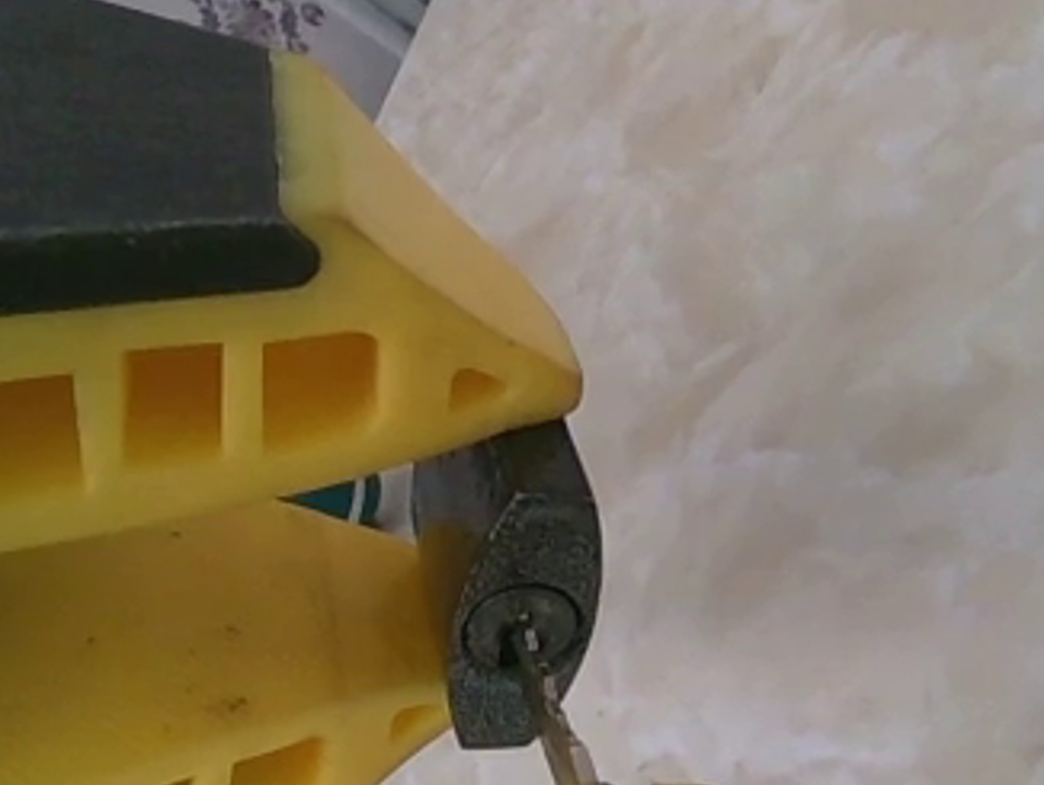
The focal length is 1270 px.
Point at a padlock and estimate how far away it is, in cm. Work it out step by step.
Position in the image: (523, 578)
Edge pixels: (455, 600), (600, 572)
Apparent size = sqrt((600 - 455)**2 + (600 - 572)**2) = 148 px
Physical size ~ 1.3 cm
Distance from the camera = focal length * physical size / apparent size = 1270 * 1.3 / 148 = 11.2 cm
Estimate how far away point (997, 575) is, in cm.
21.1
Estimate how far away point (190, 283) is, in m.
0.086
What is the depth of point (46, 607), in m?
0.121
